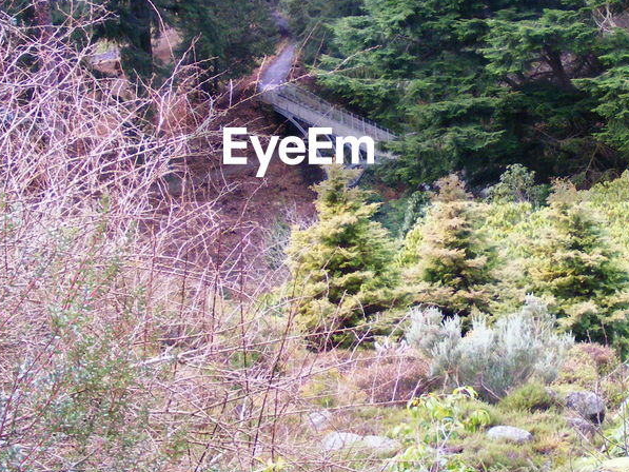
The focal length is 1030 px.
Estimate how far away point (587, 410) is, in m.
7.055
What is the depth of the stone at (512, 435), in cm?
664.1
